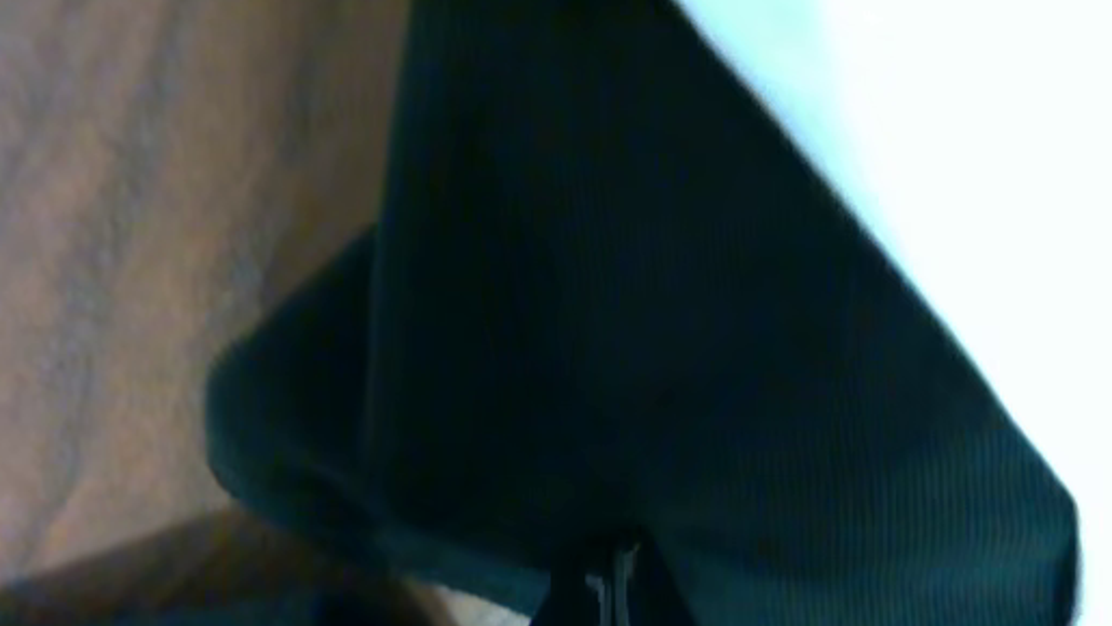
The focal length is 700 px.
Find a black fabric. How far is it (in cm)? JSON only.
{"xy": [622, 344], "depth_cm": 9.3}
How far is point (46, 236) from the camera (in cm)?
10.0
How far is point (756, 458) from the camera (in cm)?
9.3
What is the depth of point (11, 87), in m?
0.09
